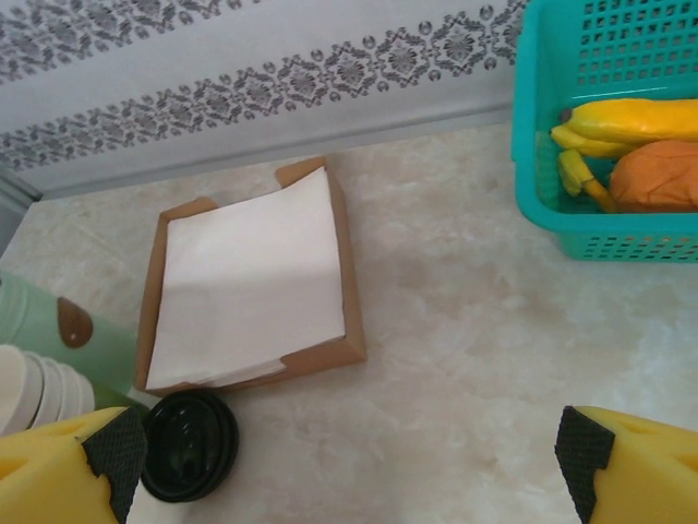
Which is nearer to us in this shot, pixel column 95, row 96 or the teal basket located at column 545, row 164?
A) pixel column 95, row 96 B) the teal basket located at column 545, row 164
B

